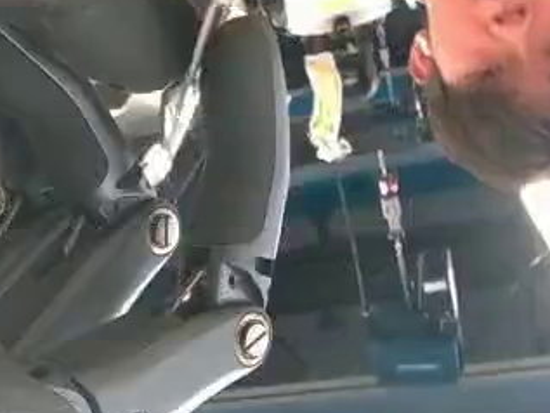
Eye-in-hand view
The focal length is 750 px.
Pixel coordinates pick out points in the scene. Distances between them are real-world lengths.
<question>Give me the direct distance from point (330, 94) to point (327, 28). Reply in plain English.</question>
<answer>That's roughly 0.21 m.</answer>
<question>Distance, point (328, 136) to point (370, 42)? Reply in plain English.</question>
<answer>It's about 0.37 m.</answer>
<question>Tell me the distance from the viewpoint to point (328, 136). Reply in plain English.</question>
<answer>Somewhere near 2.16 m.</answer>
<question>Point (330, 94) is how far from the camera? Reply in plain English.</question>
<answer>The camera is 2.16 m from point (330, 94).</answer>
<question>how far away is point (370, 42) from the camera in this shot
Reply in plain English.</question>
<answer>Roughly 2.32 m from the viewpoint.</answer>
